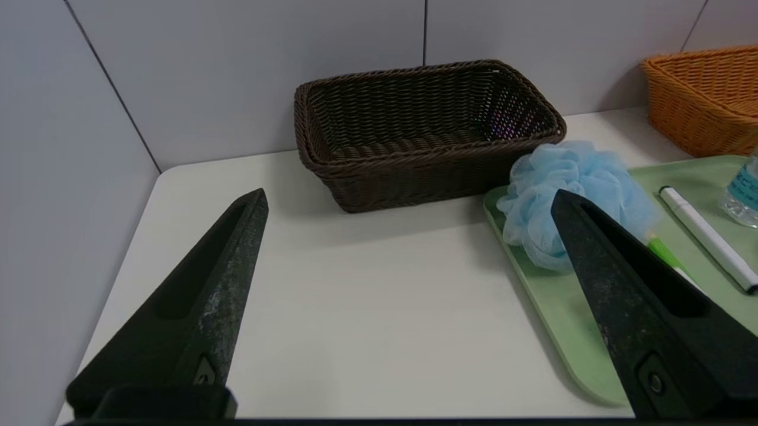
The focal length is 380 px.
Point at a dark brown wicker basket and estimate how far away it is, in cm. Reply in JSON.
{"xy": [414, 135], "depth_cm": 56.8}
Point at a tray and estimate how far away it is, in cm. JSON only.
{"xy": [699, 178], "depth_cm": 47.7}
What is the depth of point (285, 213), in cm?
48.1
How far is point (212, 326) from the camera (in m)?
0.08
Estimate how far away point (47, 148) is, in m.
0.36
